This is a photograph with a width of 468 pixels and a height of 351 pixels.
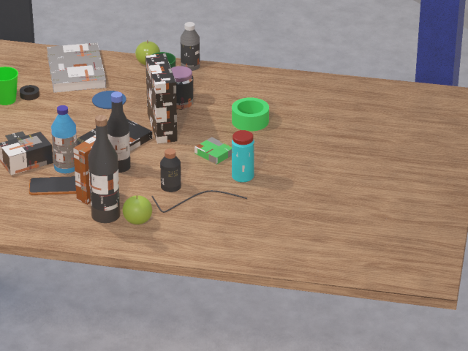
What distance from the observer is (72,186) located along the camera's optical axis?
444.7cm

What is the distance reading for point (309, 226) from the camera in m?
4.308

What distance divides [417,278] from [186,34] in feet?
4.004

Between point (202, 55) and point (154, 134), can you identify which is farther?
point (202, 55)

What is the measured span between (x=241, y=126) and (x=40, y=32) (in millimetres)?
2624

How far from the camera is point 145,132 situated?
15.241 ft

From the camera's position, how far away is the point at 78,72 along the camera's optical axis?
4920 millimetres

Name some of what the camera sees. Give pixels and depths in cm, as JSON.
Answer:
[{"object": "bottle", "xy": [104, 175], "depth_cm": 423.7}, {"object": "box", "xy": [213, 151], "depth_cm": 456.9}]

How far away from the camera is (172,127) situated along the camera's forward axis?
4.625 metres

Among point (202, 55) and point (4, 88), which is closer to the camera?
point (4, 88)

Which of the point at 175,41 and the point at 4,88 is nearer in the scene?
the point at 4,88

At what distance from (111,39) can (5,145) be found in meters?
2.610

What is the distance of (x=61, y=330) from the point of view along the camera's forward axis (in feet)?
17.787

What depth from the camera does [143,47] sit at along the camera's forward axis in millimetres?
4976

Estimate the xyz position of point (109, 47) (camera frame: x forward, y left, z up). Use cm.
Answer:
(701.7, 53.2, 54.4)

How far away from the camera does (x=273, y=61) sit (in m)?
6.923

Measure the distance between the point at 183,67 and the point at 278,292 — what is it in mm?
1115

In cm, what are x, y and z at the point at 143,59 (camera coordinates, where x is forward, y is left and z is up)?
(497.9, 27.3, 35.1)
